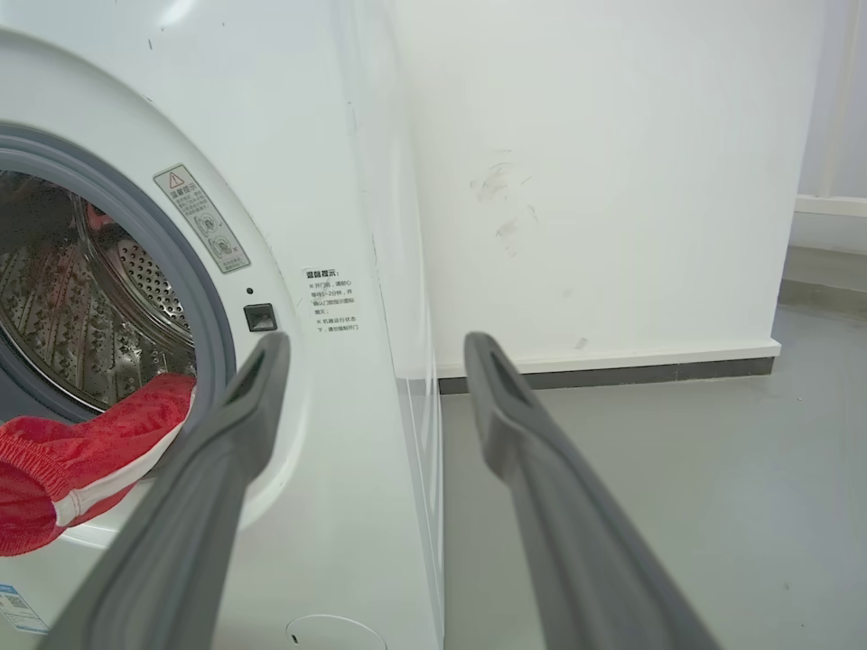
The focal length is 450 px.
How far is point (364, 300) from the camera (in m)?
0.30
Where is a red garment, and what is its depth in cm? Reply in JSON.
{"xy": [57, 468], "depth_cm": 29.5}
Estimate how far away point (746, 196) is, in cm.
77.8
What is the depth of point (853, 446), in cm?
69.5
